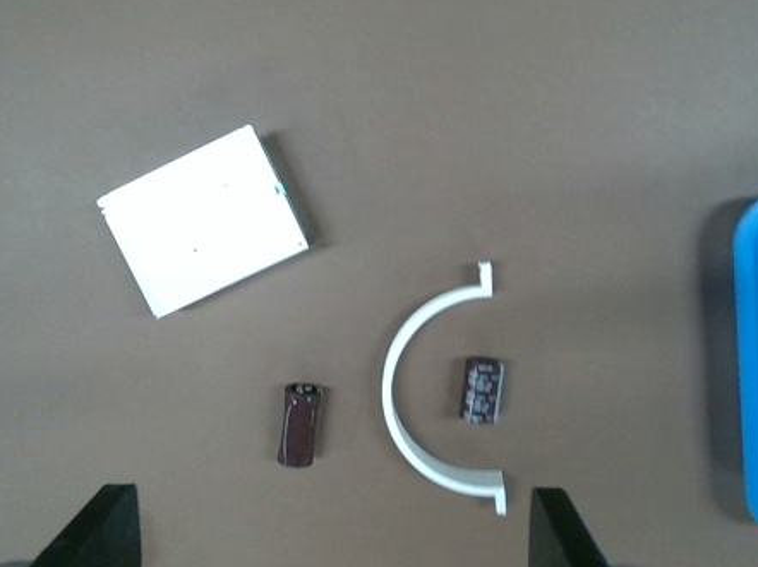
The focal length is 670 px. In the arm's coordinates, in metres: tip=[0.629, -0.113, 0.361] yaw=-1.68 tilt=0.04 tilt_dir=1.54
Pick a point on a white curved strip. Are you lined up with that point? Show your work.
White curved strip: at (391, 391)
Spot straight below the gripper: (383, 308)
Gap right in the picture ≈ 0.006 m
Gap up in the picture ≈ -0.062 m
Picture right, in the arm's axes = (cos(yaw), sin(yaw)) = (cos(-1.68), sin(-1.68)) = (-0.109, -0.994)
Picture up, in the arm's axes = (-sin(yaw), cos(yaw)) = (0.994, -0.109)
Move = gap right × picture right + gap up × picture up = 0.006 × (-0.109, -0.994) + (-0.062) × (0.994, -0.109) = (-0.062, 0.001) m
New position = tip + move = (0.629, -0.113) + (-0.062, 0.001) = (0.567, -0.112) m
Length of the move = √((-0.062)² + 0.001²) = 0.062 m
Lined up (within 0.02 m)? 0.062 ≥ 0.02, so no
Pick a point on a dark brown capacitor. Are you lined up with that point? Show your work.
Dark brown capacitor: at (304, 425)
Spot straight below the gripper: (383, 308)
Gap right in the picture ≈ -0.063 m
Gap up in the picture ≈ -0.088 m
Picture right, in the arm's axes = (cos(yaw), sin(yaw)) = (cos(-1.68), sin(-1.68)) = (-0.109, -0.994)
Picture up, in the arm's axes = (-sin(yaw), cos(yaw)) = (0.994, -0.109)
Move = gap right × picture right + gap up × picture up = -0.063 × (-0.109, -0.994) + (-0.088) × (0.994, -0.109) = (-0.081, 0.072) m
New position = tip + move = (0.629, -0.113) + (-0.081, 0.072) = (0.548, -0.041) m
Length of the move = √((-0.081)² + 0.072²) = 0.108 m
Lined up (within 0.02 m)? 0.108 ≥ 0.02, so no
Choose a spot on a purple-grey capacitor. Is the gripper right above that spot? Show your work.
Purple-grey capacitor: at (482, 386)
Spot straight below the gripper: (383, 308)
Gap right in the picture ≈ 0.076 m
Gap up in the picture ≈ -0.057 m
Picture right, in the arm's axes = (cos(yaw), sin(yaw)) = (cos(-1.68), sin(-1.68)) = (-0.109, -0.994)
Picture up, in the arm's axes = (-sin(yaw), cos(yaw)) = (0.994, -0.109)
Move = gap right × picture right + gap up × picture up = 0.076 × (-0.109, -0.994) + (-0.057) × (0.994, -0.109) = (-0.065, -0.069) m
New position = tip + move = (0.629, -0.113) + (-0.065, -0.069) = (0.564, -0.182) m
Length of the move = √((-0.065)² + (-0.069)²) = 0.095 m
Lined up (within 0.02 m)? 0.095 ≥ 0.02, so no
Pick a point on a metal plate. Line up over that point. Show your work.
Metal plate: at (204, 218)
Spot straight below the gripper: (383, 308)
Gap right in the picture ≈ -0.128 m
Gap up in the picture ≈ 0.075 m
Picture right, in the arm's axes = (cos(yaw), sin(yaw)) = (cos(-1.68), sin(-1.68)) = (-0.109, -0.994)
Picture up, in the arm's axes = (-sin(yaw), cos(yaw)) = (0.994, -0.109)
Move = gap right × picture right + gap up × picture up = -0.128 × (-0.109, -0.994) + 0.075 × (0.994, -0.109) = (0.089, 0.119) m
New position = tip + move = (0.629, -0.113) + (0.089, 0.119) = (0.718, 0.006) m
Length of the move = √(0.089² + 0.119²) = 0.149 m
Already lined up (within 0.02 m)? 0.149 ≥ 0.02, so no
